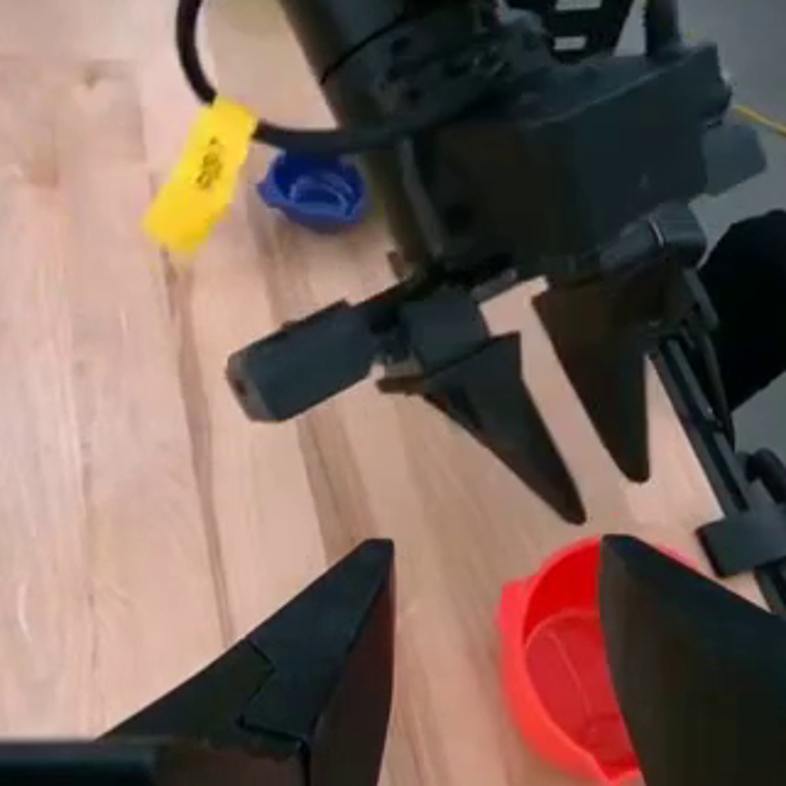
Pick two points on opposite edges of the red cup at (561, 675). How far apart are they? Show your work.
True span: about 7.1 cm
Edge pixels: (543, 567), (579, 774)
Apparent span = sqrt((579 - 543)^2 + (774 - 567)^2) = 210 px
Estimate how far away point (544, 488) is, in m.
0.26
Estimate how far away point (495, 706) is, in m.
0.31
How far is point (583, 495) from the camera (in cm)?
36.4
